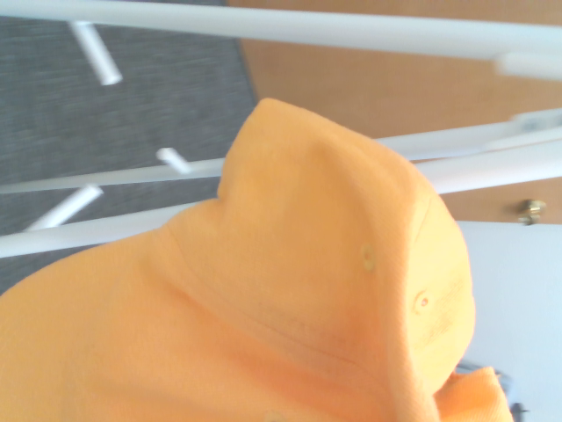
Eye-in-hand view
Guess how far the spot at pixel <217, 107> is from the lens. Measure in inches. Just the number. 69.5
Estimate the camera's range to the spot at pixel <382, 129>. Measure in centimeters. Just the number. 169.8
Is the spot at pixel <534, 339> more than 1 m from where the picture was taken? yep
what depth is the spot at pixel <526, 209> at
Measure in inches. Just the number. 66.5
